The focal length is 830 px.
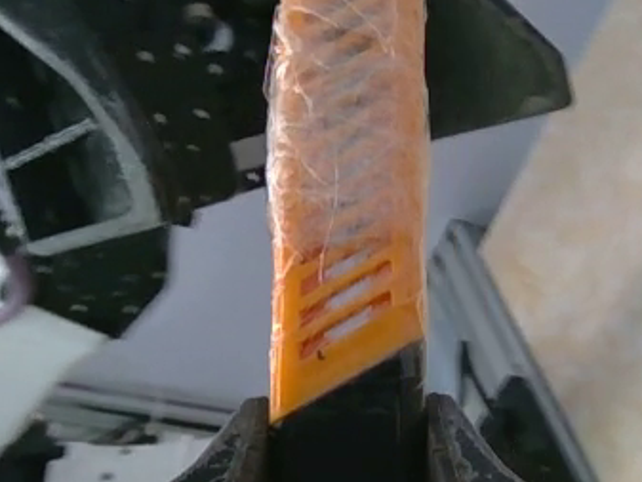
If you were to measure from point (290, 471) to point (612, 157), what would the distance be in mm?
535

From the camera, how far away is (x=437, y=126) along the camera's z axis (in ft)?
0.77

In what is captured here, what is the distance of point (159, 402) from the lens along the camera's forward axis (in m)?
0.84

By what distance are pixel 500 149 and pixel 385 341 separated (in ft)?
2.18

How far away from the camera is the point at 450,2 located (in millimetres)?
212

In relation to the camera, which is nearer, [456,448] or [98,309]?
[456,448]

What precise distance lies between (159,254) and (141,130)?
188mm

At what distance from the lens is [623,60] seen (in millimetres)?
609

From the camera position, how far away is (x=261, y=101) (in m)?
0.25

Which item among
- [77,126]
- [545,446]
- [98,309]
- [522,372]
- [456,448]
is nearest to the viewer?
[456,448]

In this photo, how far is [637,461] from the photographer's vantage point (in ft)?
1.62

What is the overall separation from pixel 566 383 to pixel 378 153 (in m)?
0.50

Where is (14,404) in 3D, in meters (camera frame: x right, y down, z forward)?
(-0.151, 0.081, 0.412)

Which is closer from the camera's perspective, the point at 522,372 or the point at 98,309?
the point at 98,309

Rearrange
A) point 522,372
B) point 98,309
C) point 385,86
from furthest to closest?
point 522,372 → point 98,309 → point 385,86

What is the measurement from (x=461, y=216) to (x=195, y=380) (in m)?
0.32

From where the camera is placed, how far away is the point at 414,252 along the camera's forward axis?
0.12 metres

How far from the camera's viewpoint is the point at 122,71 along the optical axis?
0.23 metres

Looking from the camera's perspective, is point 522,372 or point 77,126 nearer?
point 77,126

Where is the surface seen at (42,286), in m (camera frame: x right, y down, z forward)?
(-0.117, 0.020, 0.356)

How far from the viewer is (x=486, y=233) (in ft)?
2.64

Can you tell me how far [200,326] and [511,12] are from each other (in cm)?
67.0

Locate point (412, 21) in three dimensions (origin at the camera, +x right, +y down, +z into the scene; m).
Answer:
(0.015, -0.036, 0.137)
